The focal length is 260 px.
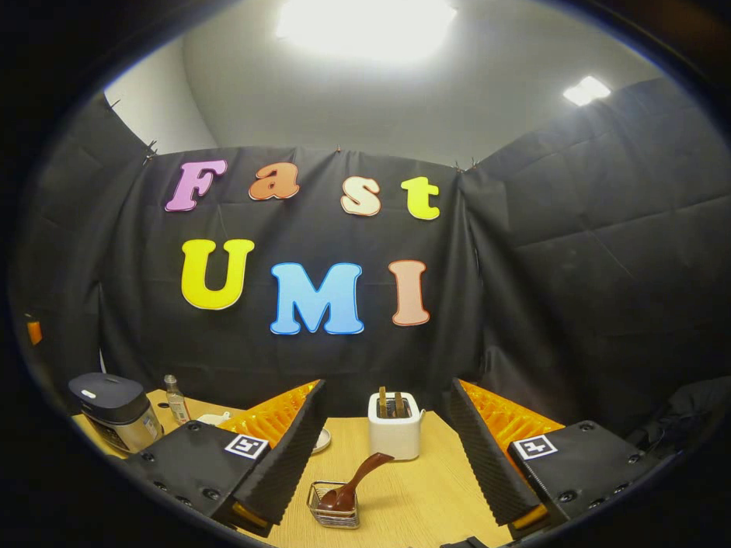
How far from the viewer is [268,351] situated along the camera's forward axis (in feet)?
3.01

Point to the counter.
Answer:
(420, 491)

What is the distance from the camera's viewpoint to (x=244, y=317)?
921 millimetres

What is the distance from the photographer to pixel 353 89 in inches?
61.81

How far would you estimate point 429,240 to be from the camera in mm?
1218

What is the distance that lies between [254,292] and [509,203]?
1.21 meters

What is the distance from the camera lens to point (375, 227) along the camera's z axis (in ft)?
3.90

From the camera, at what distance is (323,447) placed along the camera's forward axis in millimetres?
521

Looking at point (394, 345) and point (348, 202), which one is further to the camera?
point (348, 202)

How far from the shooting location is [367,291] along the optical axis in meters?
1.07

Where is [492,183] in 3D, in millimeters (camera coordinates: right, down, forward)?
(658, -554, 1138)

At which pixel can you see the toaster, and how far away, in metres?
[395,428], 0.465 metres

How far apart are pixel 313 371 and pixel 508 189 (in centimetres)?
127.9

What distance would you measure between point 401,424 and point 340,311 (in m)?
0.61

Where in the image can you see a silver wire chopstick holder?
(333,509)

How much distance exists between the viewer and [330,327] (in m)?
0.99

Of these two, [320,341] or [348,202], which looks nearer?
[320,341]

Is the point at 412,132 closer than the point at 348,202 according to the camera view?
No

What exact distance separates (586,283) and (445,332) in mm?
658

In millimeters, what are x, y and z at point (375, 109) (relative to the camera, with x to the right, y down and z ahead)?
(39, -1586, 1713)
